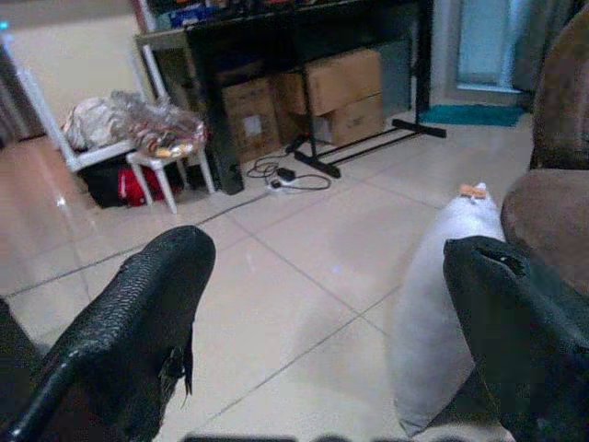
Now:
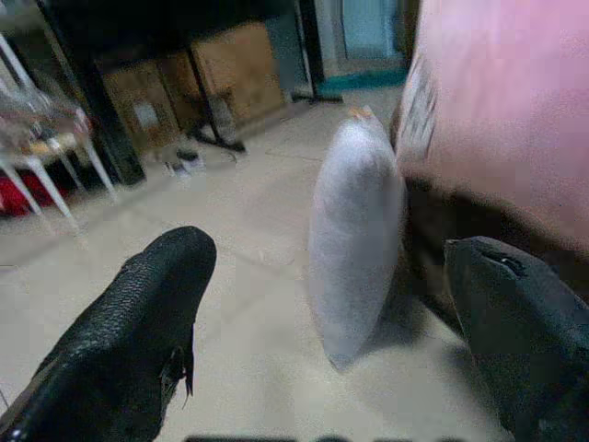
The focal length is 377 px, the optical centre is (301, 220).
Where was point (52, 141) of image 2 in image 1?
[175, 149]
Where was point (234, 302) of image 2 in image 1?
[313, 335]
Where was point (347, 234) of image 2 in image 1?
[442, 315]
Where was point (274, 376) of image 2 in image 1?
[343, 422]
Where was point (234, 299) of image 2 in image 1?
[313, 332]
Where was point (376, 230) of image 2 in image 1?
hidden
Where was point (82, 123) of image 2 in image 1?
[200, 135]
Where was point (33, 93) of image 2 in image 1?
[168, 108]
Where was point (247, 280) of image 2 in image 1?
[328, 315]
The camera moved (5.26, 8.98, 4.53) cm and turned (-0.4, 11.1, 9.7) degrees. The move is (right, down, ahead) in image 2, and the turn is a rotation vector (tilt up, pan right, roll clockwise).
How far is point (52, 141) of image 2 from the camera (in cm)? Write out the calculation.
Match in image 1: (175, 149)
Lens distortion: small
Without the rotation = (175, 149) rotated by (0.4, -11.1, -9.7) degrees = (75, 170)
Shift in y = 170 - 141 = 29 px
Pixels from centre = 170 - 220 = -50 px
Depth = (focal length * move down - pixels from centre * move ahead) / shift = (377 * 8.98 - (-50) * 4.53) / 29 = (3385.46 - (-226.5)) / 29 = 3611.96 / 29 = 124.6 cm
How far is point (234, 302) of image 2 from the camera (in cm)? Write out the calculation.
Match in image 1: (313, 335)
Lens distortion: small
Without the rotation = (313, 335) rotated by (0.4, -11.1, -9.7) degrees = (259, 336)
Shift in y = 336 - 302 = 34 px
Pixels from centre = 336 - 220 = 116 px
Depth = (focal length * move down - pixels from centre * move ahead) / shift = (377 * 8.98 - 116 * 4.53) / 34 = (3385.46 - 525.48) / 34 = 2859.98 / 34 = 84.1 cm
